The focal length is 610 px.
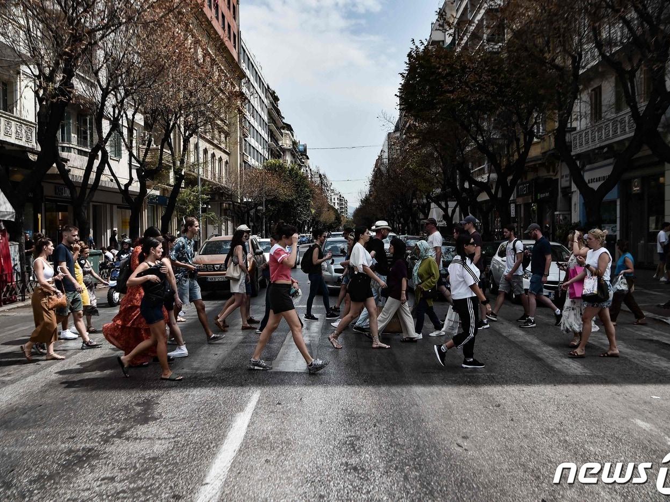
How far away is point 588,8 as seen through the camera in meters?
13.6

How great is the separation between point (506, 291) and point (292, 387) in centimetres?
613

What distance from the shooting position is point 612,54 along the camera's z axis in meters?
15.0

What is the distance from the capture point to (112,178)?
2948 cm

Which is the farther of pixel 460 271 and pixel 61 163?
pixel 61 163

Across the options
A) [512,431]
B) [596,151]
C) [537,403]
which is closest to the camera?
[512,431]

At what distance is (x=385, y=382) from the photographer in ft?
21.3

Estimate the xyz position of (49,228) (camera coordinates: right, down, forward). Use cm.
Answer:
(-1187, -93, 2518)

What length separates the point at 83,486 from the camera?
12.5 ft

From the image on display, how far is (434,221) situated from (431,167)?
27.0m

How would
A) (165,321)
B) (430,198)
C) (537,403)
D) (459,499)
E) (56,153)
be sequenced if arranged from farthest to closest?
1. (430,198)
2. (56,153)
3. (165,321)
4. (537,403)
5. (459,499)

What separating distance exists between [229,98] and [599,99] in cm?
1534

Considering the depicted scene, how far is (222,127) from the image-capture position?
27.1 m

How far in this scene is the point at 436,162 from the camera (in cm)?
3474

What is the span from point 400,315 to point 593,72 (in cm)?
1927

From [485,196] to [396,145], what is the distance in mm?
8214

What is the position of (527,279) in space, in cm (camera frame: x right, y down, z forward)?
(437, 65, 1375)

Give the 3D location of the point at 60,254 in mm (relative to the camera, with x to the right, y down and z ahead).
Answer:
(-3899, 50, 8597)

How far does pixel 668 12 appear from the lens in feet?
45.2

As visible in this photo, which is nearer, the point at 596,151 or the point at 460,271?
the point at 460,271

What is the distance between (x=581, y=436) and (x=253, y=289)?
38.7 feet

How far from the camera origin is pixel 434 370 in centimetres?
712

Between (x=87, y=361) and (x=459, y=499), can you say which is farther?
(x=87, y=361)
